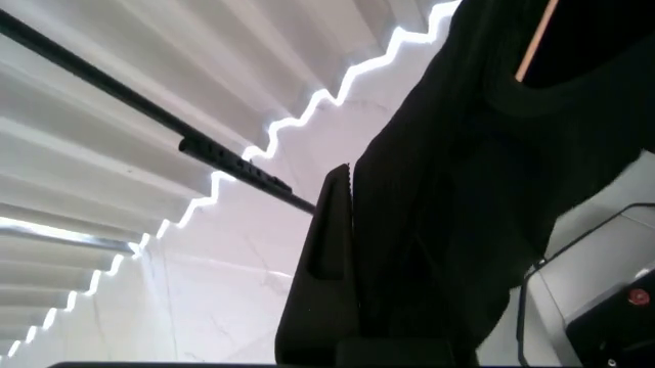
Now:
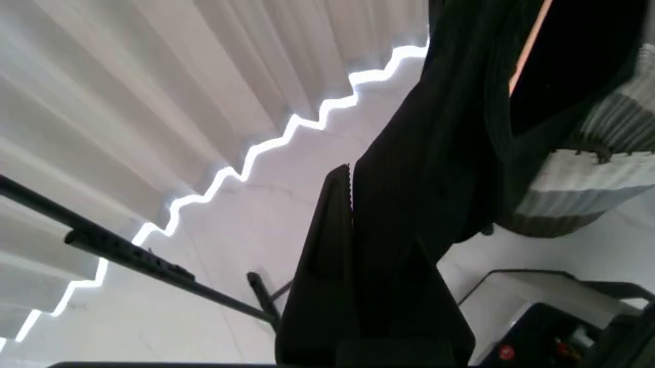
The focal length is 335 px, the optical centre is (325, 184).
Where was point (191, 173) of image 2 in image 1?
[287, 96]
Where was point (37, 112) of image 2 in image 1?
[150, 36]
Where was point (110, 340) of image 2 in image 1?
[224, 244]
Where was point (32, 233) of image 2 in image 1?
[159, 150]
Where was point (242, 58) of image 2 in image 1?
out of view
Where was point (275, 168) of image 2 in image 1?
[370, 87]
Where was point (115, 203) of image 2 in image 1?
[220, 124]
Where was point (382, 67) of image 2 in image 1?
out of view
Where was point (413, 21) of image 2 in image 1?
out of view
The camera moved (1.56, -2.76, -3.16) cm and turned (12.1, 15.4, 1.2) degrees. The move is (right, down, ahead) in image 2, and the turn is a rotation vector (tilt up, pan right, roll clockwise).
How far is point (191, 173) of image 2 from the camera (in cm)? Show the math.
Same point in image 1: (287, 96)
Lens distortion: small
Corrected for the turn = (287, 96) rotated by (-12.1, -15.4, -1.2) degrees = (192, 167)
Shift in y = 167 - 173 = -6 px, too small to triangulate
Estimated depth ~ 128.7 cm
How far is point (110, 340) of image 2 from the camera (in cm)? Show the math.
Same point in image 1: (224, 244)
Lens distortion: small
Corrected for the turn = (224, 244) rotated by (-12.1, -15.4, -1.2) degrees = (105, 339)
Shift in x = 105 - 110 = -5 px, too small to triangulate
Estimated depth ~ 118.8 cm
